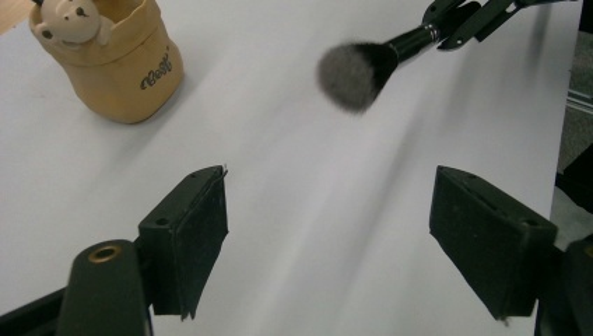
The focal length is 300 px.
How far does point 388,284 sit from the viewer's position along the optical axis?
0.19 meters

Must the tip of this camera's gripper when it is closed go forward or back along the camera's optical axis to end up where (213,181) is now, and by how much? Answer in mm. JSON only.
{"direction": "back", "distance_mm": 23}

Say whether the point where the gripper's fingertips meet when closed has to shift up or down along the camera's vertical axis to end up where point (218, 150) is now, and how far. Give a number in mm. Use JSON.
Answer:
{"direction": "up", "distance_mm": 21}

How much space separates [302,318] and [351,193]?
88 millimetres

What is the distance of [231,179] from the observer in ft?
0.73

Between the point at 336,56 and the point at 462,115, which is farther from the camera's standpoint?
the point at 462,115

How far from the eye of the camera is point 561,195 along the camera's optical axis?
378 millimetres

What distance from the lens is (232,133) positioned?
24.4cm

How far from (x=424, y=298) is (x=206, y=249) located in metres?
0.16

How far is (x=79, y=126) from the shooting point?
248 millimetres

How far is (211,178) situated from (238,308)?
124 mm

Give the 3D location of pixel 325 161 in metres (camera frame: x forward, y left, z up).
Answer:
(0.231, -0.021, 0.005)

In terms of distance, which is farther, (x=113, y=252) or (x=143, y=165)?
(x=143, y=165)

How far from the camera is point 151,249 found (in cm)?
6.7

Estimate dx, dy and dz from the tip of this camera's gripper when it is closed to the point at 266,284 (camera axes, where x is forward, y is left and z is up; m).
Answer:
(0.076, 0.029, -0.066)

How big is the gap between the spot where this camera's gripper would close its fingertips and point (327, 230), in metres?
0.10

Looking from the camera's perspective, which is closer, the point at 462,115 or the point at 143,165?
the point at 143,165

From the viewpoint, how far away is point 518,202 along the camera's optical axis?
2.95 inches

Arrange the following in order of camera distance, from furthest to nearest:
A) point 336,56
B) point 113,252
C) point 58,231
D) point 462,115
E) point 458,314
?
point 462,115
point 58,231
point 458,314
point 336,56
point 113,252

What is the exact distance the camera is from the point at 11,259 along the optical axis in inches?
7.78

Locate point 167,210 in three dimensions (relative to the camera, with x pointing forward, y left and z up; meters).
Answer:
(0.073, 0.031, -0.010)

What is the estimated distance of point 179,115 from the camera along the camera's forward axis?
0.828ft

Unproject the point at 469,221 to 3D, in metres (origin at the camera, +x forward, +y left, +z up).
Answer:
(0.082, -0.047, -0.015)

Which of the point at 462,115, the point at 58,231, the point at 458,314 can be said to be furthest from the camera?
the point at 462,115

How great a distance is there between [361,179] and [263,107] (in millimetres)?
102

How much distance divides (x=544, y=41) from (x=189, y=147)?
13.60 inches

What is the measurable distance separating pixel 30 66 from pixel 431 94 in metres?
0.37
